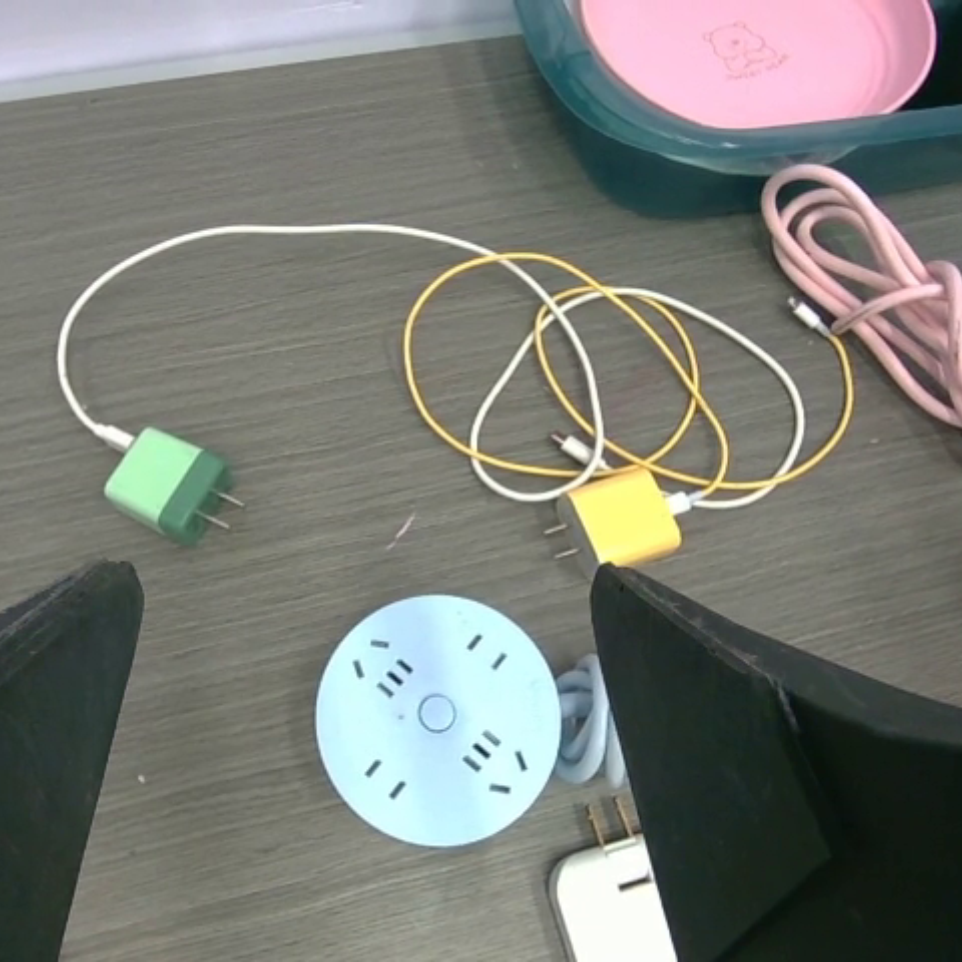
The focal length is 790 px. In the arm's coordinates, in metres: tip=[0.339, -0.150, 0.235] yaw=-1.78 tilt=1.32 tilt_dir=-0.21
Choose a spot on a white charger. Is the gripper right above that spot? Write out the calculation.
White charger: at (612, 902)
Spot straight below the gripper: (359, 729)
Gap right in the image ≈ 0.101 m
Gap up in the image ≈ -0.065 m
Image right, in the arm's axes = (cos(yaw), sin(yaw)) = (cos(-1.78), sin(-1.78)) = (-0.208, -0.978)
Image up, in the arm's axes = (-sin(yaw), cos(yaw)) = (0.978, -0.208)
Move = gap right × image right + gap up × image up = 0.101 × (-0.208, -0.978) + (-0.065) × (0.978, -0.208) = (-0.085, -0.085) m
New position = tip + move = (0.339, -0.150) + (-0.085, -0.085) = (0.254, -0.235) m
Length of the move = √((-0.085)² + (-0.085)²) = 0.120 m
Lined up (within 0.02 m)? 0.120 ≥ 0.02, so no
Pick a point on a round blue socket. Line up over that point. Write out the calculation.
Round blue socket: at (437, 712)
Spot straight below the gripper: (359, 729)
Gap right in the image ≈ 0.032 m
Gap up in the image ≈ 0.007 m
Image right, in the arm's axes = (cos(yaw), sin(yaw)) = (cos(-1.78), sin(-1.78)) = (-0.208, -0.978)
Image up, in the arm's axes = (-sin(yaw), cos(yaw)) = (0.978, -0.208)
Move = gap right × image right + gap up × image up = 0.032 × (-0.208, -0.978) + 0.007 × (0.978, -0.208) = (0.000, -0.033) m
New position = tip + move = (0.339, -0.150) + (0.000, -0.033) = (0.339, -0.183) m
Length of the move = √(0.000² + (-0.033)²) = 0.033 m
Lined up to begin with (within 0.02 m)? 0.033 ≥ 0.02, so no
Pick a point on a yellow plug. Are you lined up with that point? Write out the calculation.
Yellow plug: at (626, 522)
Spot straight below the gripper: (359, 729)
Gap right in the image ≈ 0.121 m
Gap up in the image ≈ 0.091 m
Image right, in the arm's axes = (cos(yaw), sin(yaw)) = (cos(-1.78), sin(-1.78)) = (-0.208, -0.978)
Image up, in the arm's axes = (-sin(yaw), cos(yaw)) = (0.978, -0.208)
Move = gap right × image right + gap up × image up = 0.121 × (-0.208, -0.978) + 0.091 × (0.978, -0.208) = (0.064, -0.137) m
New position = tip + move = (0.339, -0.150) + (0.064, -0.137) = (0.403, -0.287) m
Length of the move = √(0.064² + (-0.137)²) = 0.151 m
Lined up (within 0.02 m)? 0.151 ≥ 0.02, so no
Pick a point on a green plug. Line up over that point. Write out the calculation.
Green plug: at (167, 488)
Spot straight below the gripper: (359, 729)
Gap right in the image ≈ -0.088 m
Gap up in the image ≈ 0.106 m
Image right, in the arm's axes = (cos(yaw), sin(yaw)) = (cos(-1.78), sin(-1.78)) = (-0.208, -0.978)
Image up, in the arm's axes = (-sin(yaw), cos(yaw)) = (0.978, -0.208)
Move = gap right × image right + gap up × image up = -0.088 × (-0.208, -0.978) + 0.106 × (0.978, -0.208) = (0.122, 0.064) m
New position = tip + move = (0.339, -0.150) + (0.122, 0.064) = (0.461, -0.086) m
Length of the move = √(0.122² + 0.064²) = 0.138 m
Lined up to begin with (within 0.02 m)? 0.138 ≥ 0.02, so no
